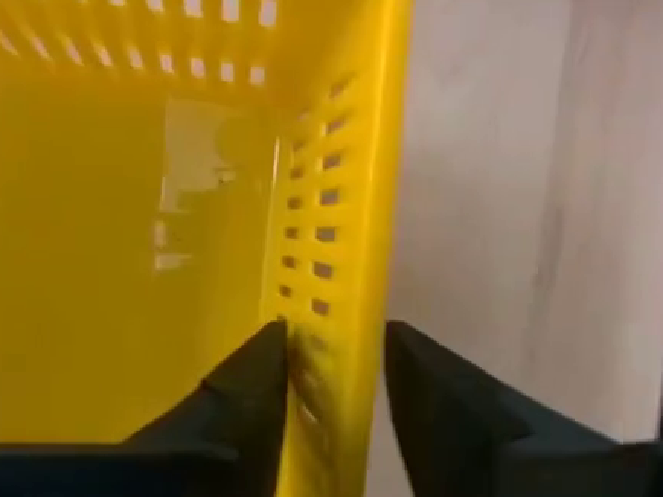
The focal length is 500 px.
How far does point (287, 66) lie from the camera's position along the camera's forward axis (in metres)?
0.12

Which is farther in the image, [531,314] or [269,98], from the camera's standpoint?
[531,314]

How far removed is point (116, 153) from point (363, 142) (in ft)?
0.27

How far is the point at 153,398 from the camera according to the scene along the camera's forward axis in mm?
136

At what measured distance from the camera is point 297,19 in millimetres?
105

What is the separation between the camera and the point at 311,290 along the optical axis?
0.339 feet

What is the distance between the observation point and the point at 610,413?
17.8 cm

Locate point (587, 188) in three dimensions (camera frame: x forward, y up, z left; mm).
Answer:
(171, 20, -85)

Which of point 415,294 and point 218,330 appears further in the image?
point 415,294

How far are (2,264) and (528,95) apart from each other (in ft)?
0.55

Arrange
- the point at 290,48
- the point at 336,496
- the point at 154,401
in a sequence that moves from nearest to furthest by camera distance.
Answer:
the point at 336,496, the point at 290,48, the point at 154,401

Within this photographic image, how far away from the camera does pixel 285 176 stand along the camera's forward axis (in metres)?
0.14

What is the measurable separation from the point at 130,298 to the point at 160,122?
50 millimetres

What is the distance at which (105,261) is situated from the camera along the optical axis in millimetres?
133

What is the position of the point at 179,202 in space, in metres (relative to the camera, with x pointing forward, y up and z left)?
(0.136, 0.013, 0.043)

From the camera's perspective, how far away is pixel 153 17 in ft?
0.36

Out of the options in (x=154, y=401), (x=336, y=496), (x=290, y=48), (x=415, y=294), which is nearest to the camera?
(x=336, y=496)

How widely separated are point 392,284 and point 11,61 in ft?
0.41

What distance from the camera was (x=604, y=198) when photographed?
17.3cm

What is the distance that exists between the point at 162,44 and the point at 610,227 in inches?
6.01

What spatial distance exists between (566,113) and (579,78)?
12 mm

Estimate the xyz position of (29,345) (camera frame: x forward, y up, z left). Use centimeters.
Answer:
(13.0, -2.7, 8.4)

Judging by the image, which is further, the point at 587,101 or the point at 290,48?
the point at 587,101
